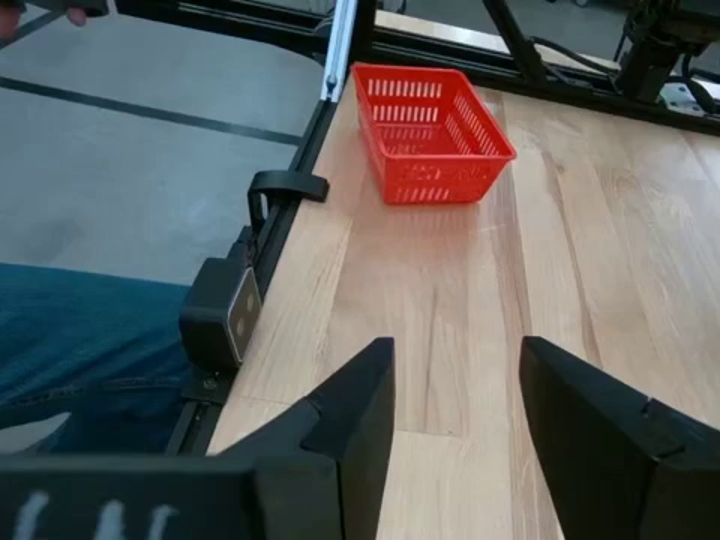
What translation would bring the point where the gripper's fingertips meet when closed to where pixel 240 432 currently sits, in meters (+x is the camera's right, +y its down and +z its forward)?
(-0.084, 0.067, 0.156)

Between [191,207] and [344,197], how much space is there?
1241 mm

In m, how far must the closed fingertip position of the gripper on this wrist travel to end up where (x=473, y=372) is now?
0.204

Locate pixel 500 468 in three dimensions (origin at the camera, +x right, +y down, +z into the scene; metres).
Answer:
(0.077, 0.109, 0.259)

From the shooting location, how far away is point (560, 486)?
0.266 ft

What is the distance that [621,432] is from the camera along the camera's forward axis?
0.199 feet

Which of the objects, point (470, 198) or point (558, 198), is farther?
point (558, 198)

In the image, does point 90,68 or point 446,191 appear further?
point 90,68

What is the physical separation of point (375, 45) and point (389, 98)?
5.97 inches

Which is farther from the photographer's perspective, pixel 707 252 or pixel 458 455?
pixel 707 252

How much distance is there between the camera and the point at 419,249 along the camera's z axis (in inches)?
14.65

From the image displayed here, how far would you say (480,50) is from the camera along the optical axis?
614 mm

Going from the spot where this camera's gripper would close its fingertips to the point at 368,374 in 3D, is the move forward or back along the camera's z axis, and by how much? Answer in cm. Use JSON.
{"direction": "back", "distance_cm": 2.5}

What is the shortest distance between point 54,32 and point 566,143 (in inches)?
96.48

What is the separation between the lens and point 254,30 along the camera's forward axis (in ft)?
1.922

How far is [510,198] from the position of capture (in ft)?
1.412

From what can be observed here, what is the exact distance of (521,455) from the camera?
0.868ft

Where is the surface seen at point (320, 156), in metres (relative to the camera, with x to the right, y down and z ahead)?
(-0.034, -0.102, 0.444)

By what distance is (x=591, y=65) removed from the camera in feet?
2.015

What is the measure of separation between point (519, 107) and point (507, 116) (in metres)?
0.035

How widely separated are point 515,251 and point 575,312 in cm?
6.9

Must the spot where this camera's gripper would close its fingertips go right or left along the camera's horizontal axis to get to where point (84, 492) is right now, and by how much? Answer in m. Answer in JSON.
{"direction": "left", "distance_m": 0.042}

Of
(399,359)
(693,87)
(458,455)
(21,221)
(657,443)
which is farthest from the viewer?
(21,221)

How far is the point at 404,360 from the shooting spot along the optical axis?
11.88 inches

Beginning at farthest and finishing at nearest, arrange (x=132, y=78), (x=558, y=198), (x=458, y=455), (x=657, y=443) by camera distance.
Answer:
(x=132, y=78)
(x=558, y=198)
(x=458, y=455)
(x=657, y=443)

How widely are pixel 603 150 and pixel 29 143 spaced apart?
177.4 cm

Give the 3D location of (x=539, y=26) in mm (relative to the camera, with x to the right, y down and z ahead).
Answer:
(1125, -1531, 2943)
